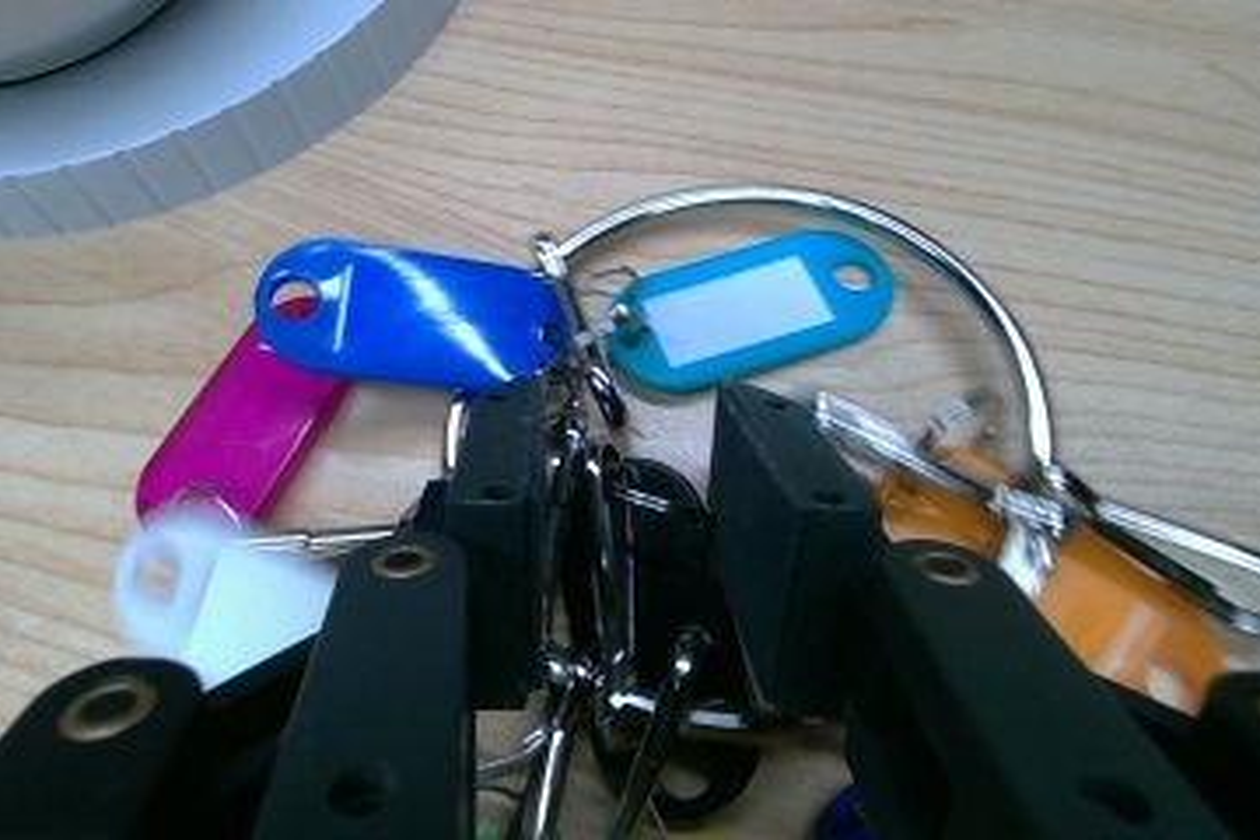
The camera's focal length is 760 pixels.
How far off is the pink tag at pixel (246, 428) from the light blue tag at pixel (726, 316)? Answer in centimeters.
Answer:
7.9 centimeters or so.
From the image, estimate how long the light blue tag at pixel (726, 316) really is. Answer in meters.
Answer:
Probably 0.048 meters.
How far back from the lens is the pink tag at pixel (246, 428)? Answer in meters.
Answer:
Maybe 0.121 meters.
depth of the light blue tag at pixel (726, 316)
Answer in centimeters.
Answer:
12.4 centimeters from the camera.
